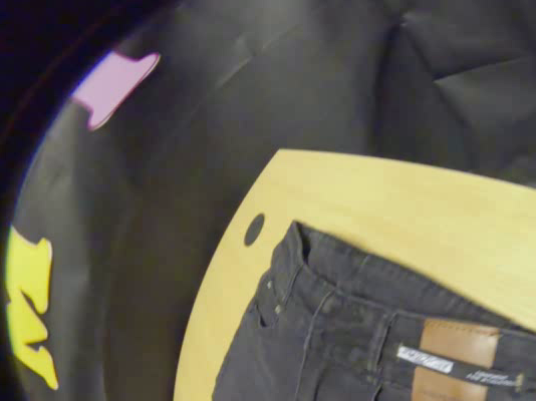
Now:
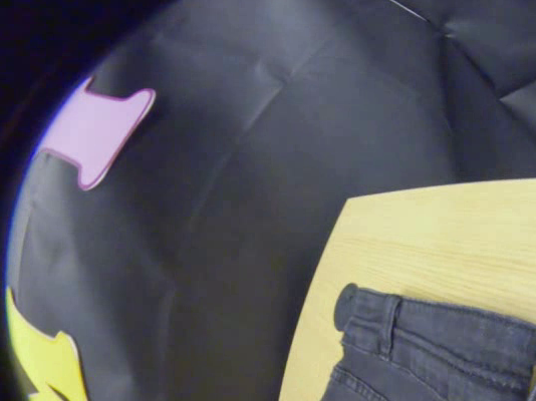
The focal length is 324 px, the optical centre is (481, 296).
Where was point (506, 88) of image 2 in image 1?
[441, 73]
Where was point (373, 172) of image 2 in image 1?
[303, 132]
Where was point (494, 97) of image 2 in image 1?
[429, 79]
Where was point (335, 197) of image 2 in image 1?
[269, 151]
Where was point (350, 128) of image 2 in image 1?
[294, 96]
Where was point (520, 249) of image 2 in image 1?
[343, 207]
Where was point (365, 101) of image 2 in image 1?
[313, 75]
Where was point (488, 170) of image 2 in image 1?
[403, 140]
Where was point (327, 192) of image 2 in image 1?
[264, 146]
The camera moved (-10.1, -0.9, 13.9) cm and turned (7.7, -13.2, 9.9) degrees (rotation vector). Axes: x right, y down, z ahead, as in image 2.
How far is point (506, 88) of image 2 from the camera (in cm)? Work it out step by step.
Match in image 1: (441, 73)
Lens distortion: too large to triangulate
Depth by eye ≈ 59.8 cm
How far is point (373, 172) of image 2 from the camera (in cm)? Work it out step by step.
Match in image 1: (303, 132)
Lens distortion: too large to triangulate
Depth by eye ≈ 47.2 cm
